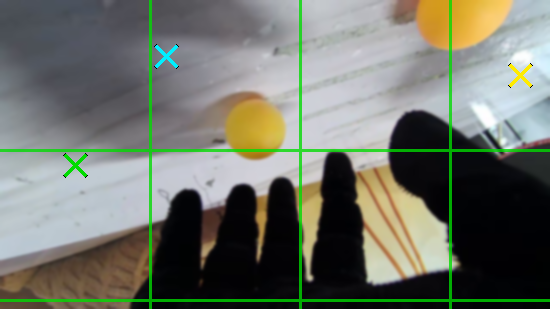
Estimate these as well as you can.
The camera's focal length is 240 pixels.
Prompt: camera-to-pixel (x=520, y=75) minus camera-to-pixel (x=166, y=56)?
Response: 216 millimeters.

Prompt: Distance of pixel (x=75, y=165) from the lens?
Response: 155 millimeters.

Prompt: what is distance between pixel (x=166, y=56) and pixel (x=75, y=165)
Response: 109 millimeters.

